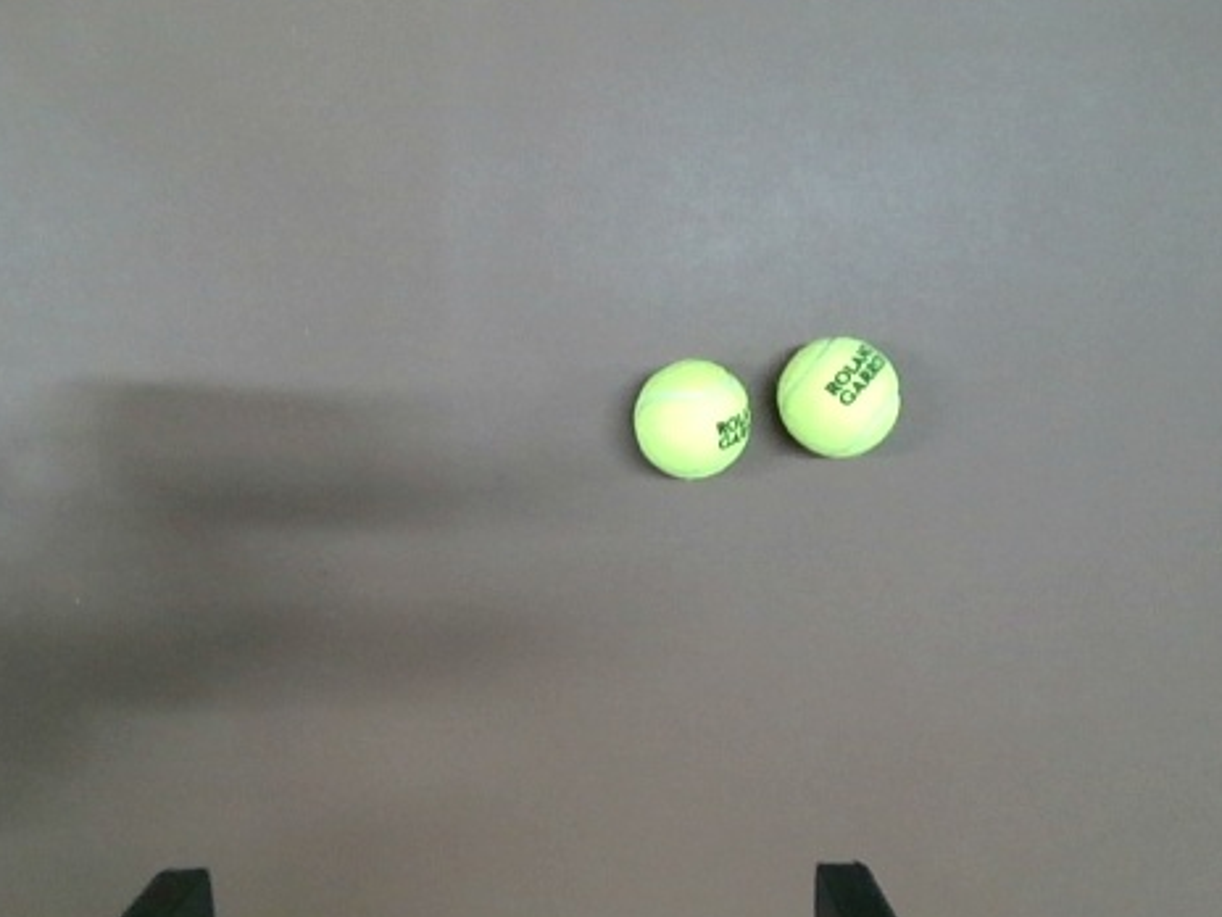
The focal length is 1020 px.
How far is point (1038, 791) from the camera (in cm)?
66.5
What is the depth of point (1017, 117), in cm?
58.7
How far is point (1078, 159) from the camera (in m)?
0.59
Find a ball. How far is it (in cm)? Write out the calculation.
Position in the image: (691, 417)
Opposite edges: (692, 359), (692, 480)
Apparent size = 480 - 359 = 121 px
Physical size ≈ 6.9 cm
Depth = focal length · physical size / apparent size = 1020 · 6.9 / 121 = 58.2 cm
